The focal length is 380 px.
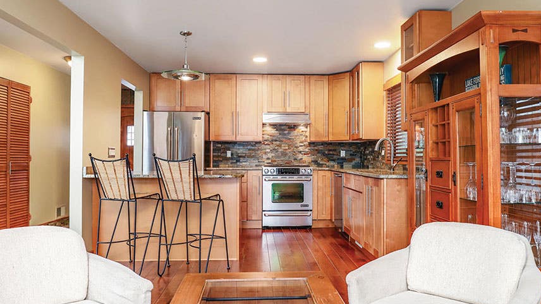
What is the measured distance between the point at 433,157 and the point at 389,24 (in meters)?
1.70

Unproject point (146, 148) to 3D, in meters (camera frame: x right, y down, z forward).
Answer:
(-1.83, -0.05, 5.55)

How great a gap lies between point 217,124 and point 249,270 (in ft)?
9.86

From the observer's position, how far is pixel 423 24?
348 cm

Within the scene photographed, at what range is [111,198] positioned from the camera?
132 inches

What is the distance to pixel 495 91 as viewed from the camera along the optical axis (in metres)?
2.18

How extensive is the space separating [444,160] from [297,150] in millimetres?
3795

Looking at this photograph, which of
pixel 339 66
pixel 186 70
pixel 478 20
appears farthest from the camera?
pixel 339 66

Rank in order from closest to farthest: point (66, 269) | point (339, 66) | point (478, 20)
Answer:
point (66, 269)
point (478, 20)
point (339, 66)

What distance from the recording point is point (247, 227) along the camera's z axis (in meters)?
5.75

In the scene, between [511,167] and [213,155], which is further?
[213,155]

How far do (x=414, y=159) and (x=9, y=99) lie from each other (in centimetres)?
484

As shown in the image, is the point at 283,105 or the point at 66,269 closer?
the point at 66,269

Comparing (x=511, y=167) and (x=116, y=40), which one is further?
(x=116, y=40)

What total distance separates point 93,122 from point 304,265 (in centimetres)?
262

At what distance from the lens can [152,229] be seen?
12.6 ft

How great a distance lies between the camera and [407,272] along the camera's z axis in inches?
71.6

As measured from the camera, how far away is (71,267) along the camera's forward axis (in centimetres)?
162

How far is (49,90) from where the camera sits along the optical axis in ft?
18.4

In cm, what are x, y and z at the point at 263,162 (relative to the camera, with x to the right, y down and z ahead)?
(-11, 19, 635)

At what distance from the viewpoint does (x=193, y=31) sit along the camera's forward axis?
13.4 ft

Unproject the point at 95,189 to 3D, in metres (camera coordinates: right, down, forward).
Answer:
(-1.81, 0.39, 3.84)

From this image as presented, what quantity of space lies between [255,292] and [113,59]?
12.6 feet
